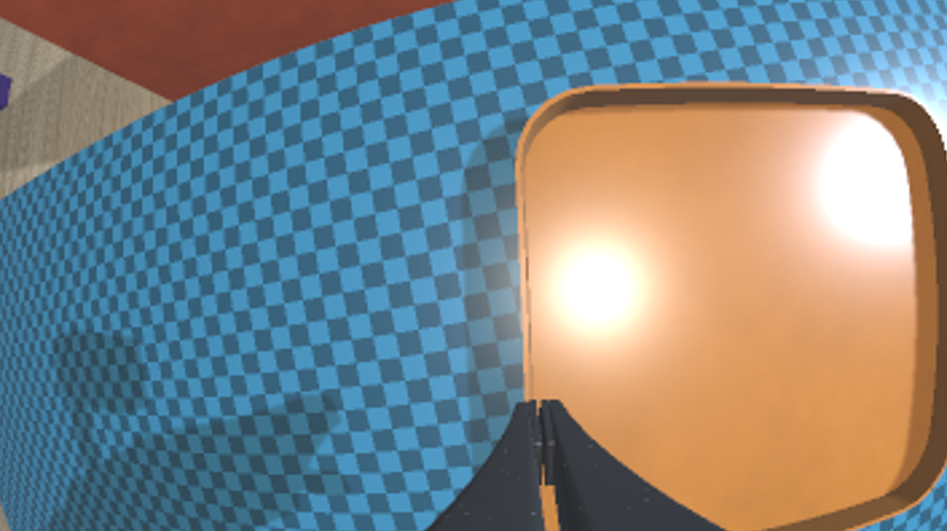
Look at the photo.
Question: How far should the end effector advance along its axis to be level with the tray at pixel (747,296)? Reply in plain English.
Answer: Roughly 8.1 cm ahead of the tips.

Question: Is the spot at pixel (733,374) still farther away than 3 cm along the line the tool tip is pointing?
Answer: Yep.

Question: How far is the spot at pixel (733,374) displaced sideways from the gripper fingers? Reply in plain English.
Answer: Something like 10.3 cm to the right.

